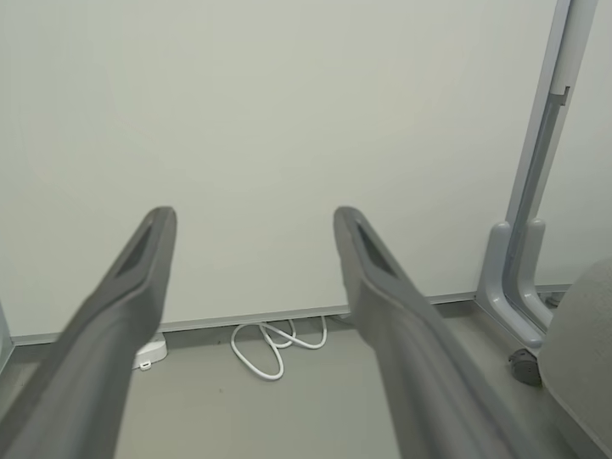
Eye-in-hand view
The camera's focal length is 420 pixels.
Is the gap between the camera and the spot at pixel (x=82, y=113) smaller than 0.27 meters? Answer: nope
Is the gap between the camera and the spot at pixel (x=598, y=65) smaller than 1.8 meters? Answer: yep
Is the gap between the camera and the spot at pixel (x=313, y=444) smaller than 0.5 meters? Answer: nope
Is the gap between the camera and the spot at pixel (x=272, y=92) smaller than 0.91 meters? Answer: yep
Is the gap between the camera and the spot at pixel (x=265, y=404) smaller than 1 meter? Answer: yep
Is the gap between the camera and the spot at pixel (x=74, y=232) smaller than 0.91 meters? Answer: yep
